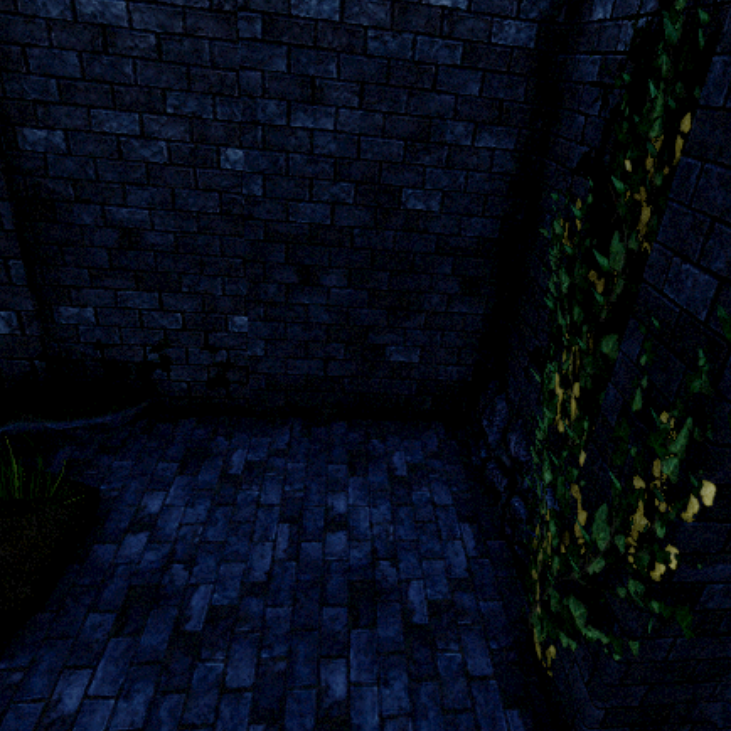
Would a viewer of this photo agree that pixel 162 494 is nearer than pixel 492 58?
No

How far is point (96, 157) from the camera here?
175 inches

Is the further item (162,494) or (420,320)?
(420,320)

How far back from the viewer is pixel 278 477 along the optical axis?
16.4ft

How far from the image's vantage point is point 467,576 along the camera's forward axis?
414 cm

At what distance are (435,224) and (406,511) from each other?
2.54 metres

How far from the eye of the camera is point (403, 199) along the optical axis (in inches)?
183

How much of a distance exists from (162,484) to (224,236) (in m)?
2.19

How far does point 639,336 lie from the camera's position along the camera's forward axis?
2.40m

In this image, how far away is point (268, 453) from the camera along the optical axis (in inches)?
207

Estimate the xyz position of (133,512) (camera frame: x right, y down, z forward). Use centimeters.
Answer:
(-182, 116, 456)

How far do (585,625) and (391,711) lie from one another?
50.6 inches

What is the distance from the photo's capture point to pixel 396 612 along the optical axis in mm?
3865

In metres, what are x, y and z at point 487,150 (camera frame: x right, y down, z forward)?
(1.06, -1.85, 4.45)

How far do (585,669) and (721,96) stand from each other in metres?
2.81

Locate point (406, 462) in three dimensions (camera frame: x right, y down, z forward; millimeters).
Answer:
(424, 926, 5258)

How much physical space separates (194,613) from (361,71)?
412cm

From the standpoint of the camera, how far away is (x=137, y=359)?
17.6 feet

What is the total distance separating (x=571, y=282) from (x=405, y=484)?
8.11ft

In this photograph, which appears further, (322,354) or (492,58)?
(322,354)

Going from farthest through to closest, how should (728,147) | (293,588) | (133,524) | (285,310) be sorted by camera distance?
(285,310)
(133,524)
(293,588)
(728,147)

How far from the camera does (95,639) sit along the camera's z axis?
3.64 metres

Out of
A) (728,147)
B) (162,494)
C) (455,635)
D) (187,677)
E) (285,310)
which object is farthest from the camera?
(285,310)
